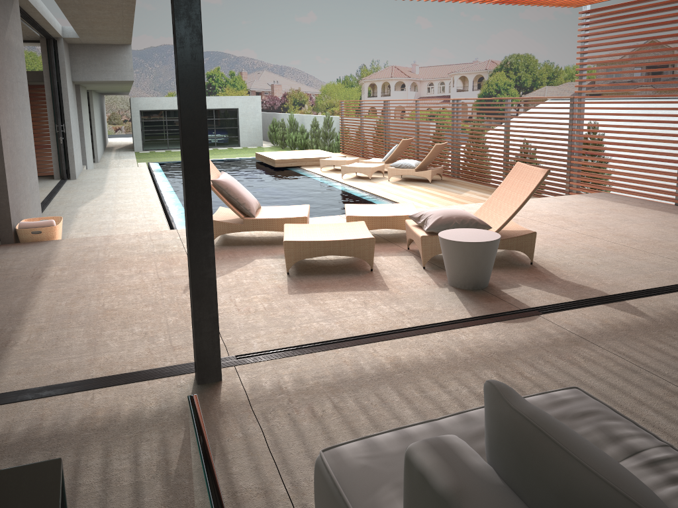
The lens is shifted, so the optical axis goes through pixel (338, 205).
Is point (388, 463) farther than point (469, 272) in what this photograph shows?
No

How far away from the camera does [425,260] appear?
16.4 ft

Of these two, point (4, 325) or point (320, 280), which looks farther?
point (320, 280)

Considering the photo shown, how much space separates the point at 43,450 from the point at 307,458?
3.64 feet

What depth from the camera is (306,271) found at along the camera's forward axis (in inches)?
197

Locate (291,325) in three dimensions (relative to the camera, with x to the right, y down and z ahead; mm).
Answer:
(-308, 786, 3802)

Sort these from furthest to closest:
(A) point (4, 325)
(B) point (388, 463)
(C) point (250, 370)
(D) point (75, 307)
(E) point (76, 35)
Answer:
(E) point (76, 35), (D) point (75, 307), (A) point (4, 325), (C) point (250, 370), (B) point (388, 463)

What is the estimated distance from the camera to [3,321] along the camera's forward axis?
3.97 m

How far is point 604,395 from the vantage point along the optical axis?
280 centimetres

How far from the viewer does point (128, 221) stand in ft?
29.0

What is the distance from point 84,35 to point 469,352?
12.5 metres

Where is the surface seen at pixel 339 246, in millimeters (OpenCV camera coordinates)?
(8, 348, 4914)

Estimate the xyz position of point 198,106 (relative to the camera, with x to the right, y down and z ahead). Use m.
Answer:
(-0.67, -0.46, 2.77)

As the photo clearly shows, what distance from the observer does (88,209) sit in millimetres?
9903

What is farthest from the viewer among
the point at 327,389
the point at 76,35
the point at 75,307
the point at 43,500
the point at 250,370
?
the point at 76,35

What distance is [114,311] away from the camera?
4.13m

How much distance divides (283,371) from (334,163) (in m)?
11.6

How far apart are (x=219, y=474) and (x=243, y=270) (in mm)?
2863

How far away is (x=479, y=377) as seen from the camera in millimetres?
3012

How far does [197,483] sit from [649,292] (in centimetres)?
422

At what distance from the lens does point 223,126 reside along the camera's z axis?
31.9 meters

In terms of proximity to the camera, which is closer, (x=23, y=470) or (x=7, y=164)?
(x=23, y=470)

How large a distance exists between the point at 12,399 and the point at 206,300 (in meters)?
1.05
